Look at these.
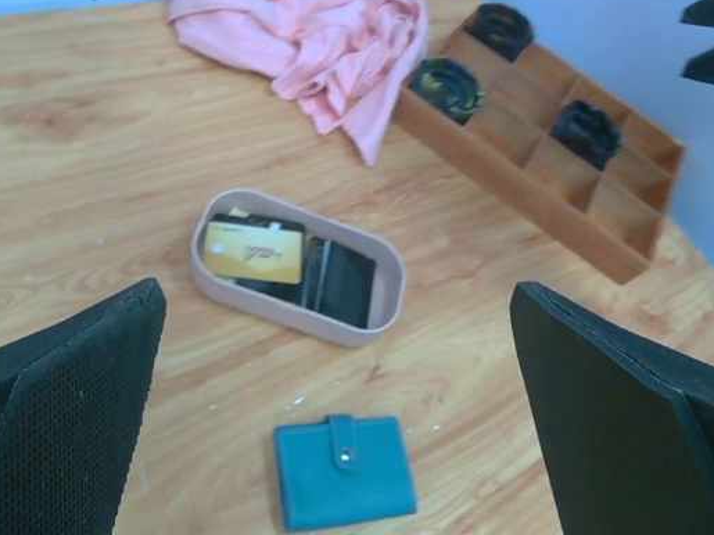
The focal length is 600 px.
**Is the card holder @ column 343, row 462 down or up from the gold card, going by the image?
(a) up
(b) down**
(b) down

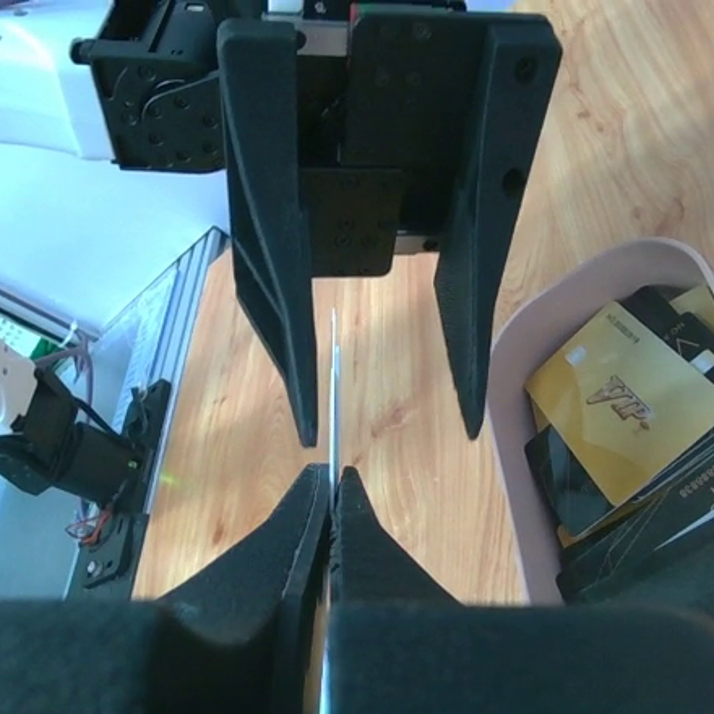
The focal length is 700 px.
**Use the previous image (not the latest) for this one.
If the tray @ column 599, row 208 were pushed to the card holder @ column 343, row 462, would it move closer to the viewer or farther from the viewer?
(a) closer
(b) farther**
(a) closer

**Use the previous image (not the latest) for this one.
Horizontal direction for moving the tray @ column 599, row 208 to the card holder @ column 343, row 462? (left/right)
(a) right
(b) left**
(b) left

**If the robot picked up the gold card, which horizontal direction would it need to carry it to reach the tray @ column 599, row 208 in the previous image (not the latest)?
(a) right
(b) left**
(a) right

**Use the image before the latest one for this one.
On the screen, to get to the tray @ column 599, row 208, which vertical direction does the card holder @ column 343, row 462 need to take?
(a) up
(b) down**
(a) up

